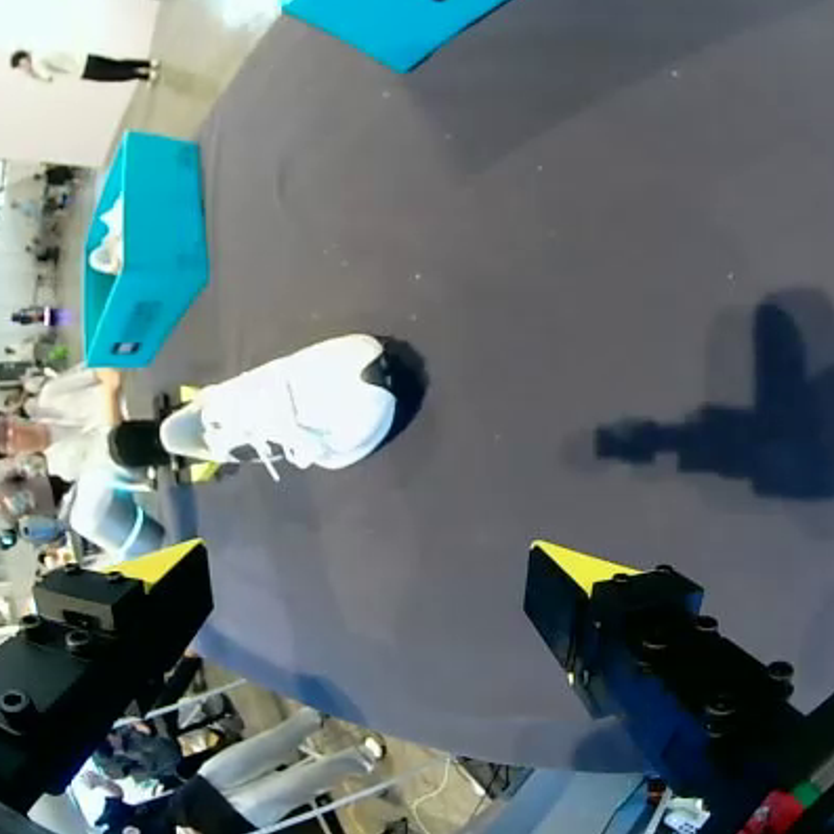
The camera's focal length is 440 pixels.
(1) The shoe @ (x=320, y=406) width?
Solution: Just about 9.2 cm.
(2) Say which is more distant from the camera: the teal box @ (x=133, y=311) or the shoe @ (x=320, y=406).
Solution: The teal box is further.
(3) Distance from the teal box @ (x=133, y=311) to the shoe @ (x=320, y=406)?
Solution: Close to 46.8 cm.
